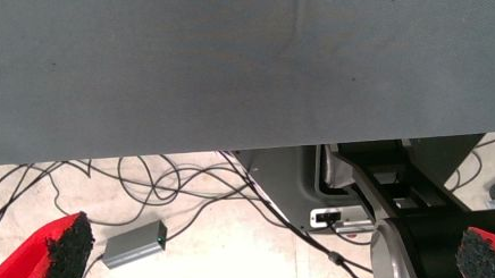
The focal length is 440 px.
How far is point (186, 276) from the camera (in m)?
1.58
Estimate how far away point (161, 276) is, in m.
1.58
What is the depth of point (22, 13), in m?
0.21
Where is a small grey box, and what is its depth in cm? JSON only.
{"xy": [143, 241], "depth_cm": 140.7}
